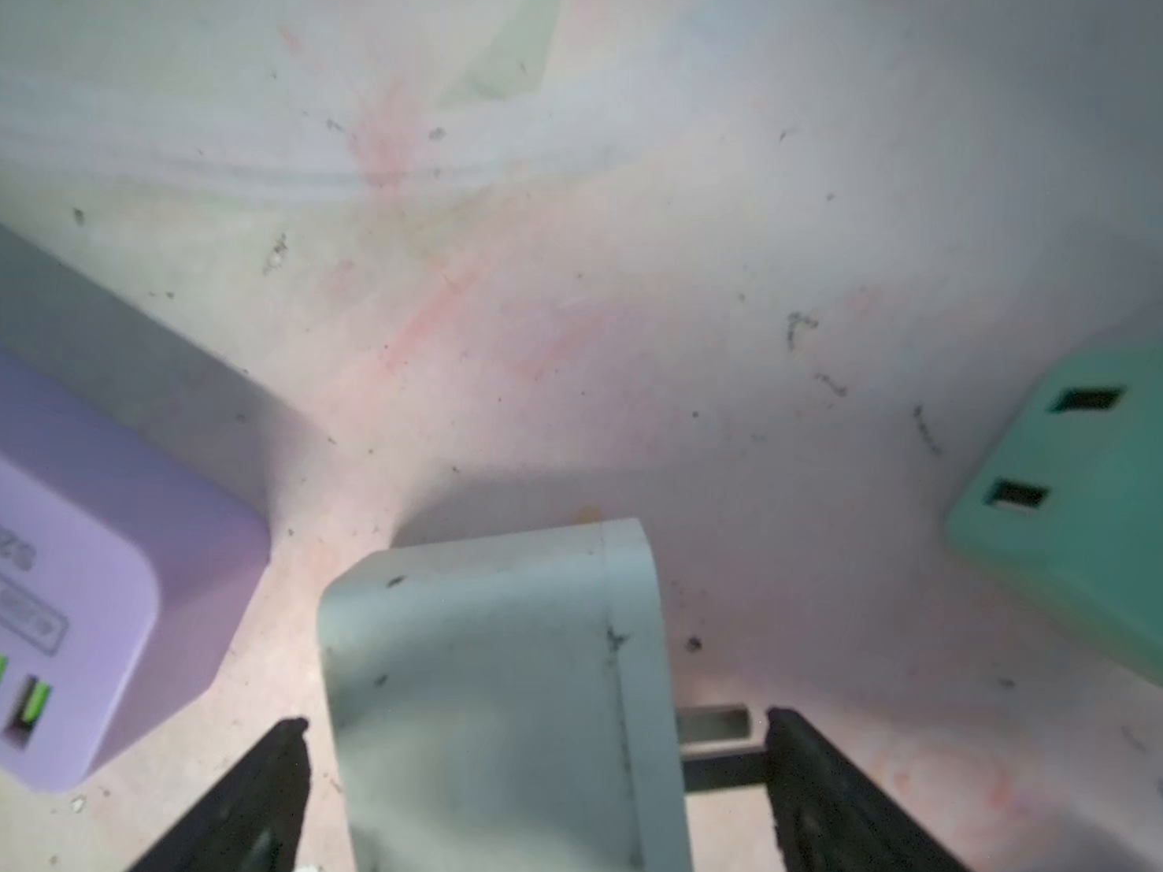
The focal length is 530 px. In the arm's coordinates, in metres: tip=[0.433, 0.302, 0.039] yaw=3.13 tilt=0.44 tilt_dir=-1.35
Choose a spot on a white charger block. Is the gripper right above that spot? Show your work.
White charger block: pixel (492, 644)
Where the gripper would land: (526, 737)
Error right in the image: about -0.004 m
Error up in the image: about 0.020 m
Image right, in the arm's axes = (cos(yaw), sin(yaw)) = (cos(3.13), sin(3.13)) = (-1.000, 0.012)
Image up, in the arm's axes = (-sin(yaw), cos(yaw)) = (-0.012, -1.000)
Move = error right * image right + error up * image up = -0.004 * (-1.000, 0.012) + 0.020 * (-0.012, -1.000) = (0.004, -0.020) m
New position = tip + move = (0.433, 0.302) + (0.004, -0.020) = (0.437, 0.282) m
Distance to move = sqrt(0.004^2 + (-0.020)^2) = 0.02040 m
Lined up (within 0.02 m)? 0.02040 >= 0.02, so no
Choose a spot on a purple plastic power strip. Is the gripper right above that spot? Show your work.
Purple plastic power strip: pixel (35, 576)
Where the gripper would land: (526, 737)
Error right in the image: about -0.086 m
Error up in the image: about 0.027 m
Image right, in the arm's axes = (cos(yaw), sin(yaw)) = (cos(3.13), sin(3.13)) = (-1.000, 0.012)
Image up, in the arm's axes = (-sin(yaw), cos(yaw)) = (-0.012, -1.000)
Move = error right * image right + error up * image up = -0.086 * (-1.000, 0.012) + 0.027 * (-0.012, -1.000) = (0.086, -0.028) m
New position = tip + move = (0.433, 0.302) + (0.086, -0.028) = (0.519, 0.274) m
Distance to move = sqrt(0.086^2 + (-0.028)^2) = 0.090 m
Lined up (within 0.02 m)? 0.090 >= 0.02, so no
